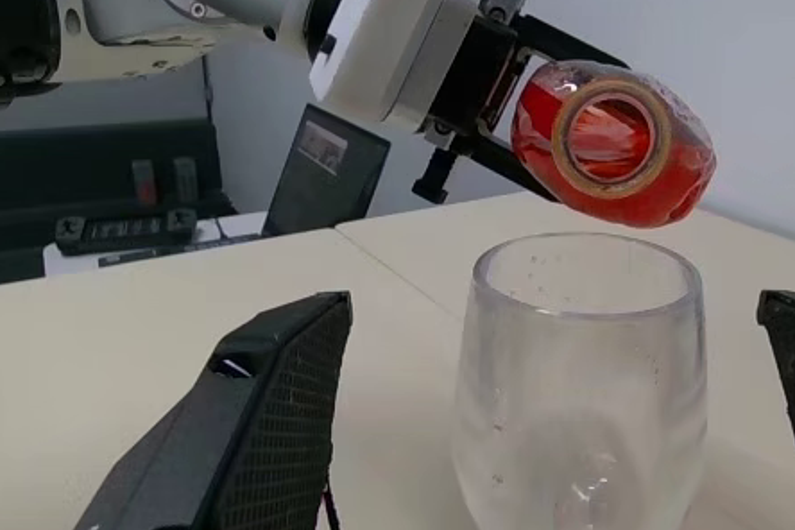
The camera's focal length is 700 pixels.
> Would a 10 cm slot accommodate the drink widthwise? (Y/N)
Y
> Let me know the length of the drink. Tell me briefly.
I'd guess 6.6 cm.
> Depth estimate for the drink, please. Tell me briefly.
21.0 cm, roughly.
